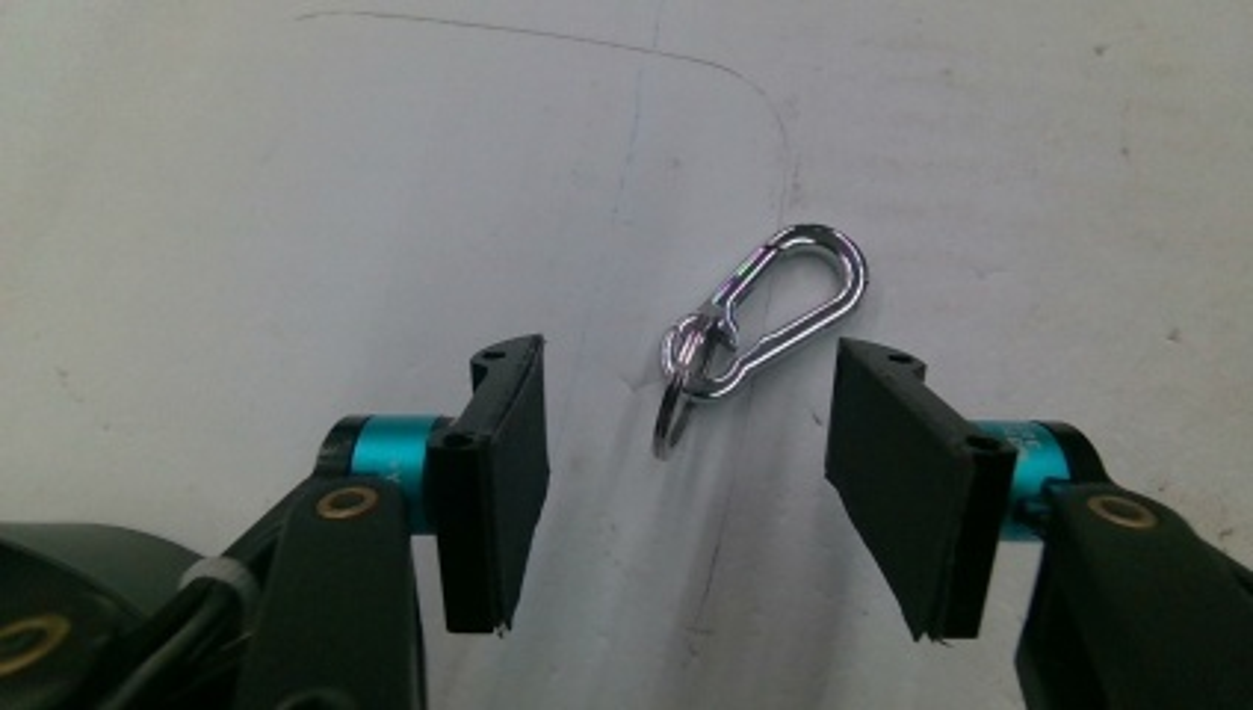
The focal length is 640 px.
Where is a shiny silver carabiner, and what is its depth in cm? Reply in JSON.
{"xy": [707, 332], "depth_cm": 13.3}
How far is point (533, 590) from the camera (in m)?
0.125
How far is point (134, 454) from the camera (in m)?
0.138
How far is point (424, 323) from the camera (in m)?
0.141
